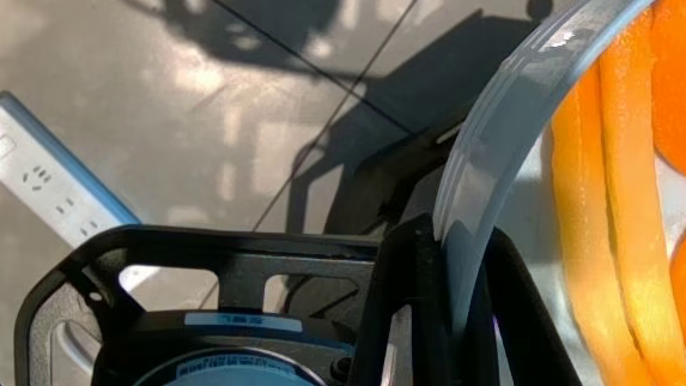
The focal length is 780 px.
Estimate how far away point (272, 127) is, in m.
0.76
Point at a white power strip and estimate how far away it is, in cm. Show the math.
Position in the image: (48, 176)
Opposite edges: (22, 201), (70, 152)
Apparent size = sqrt((70 - 22)^2 + (201 - 152)^2) = 69 px
Actual size: about 6.5 cm
Depth = focal length * actual size / apparent size = 780 * 6.5 / 69 = 73.5 cm
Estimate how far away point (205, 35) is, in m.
0.71
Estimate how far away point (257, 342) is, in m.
0.28
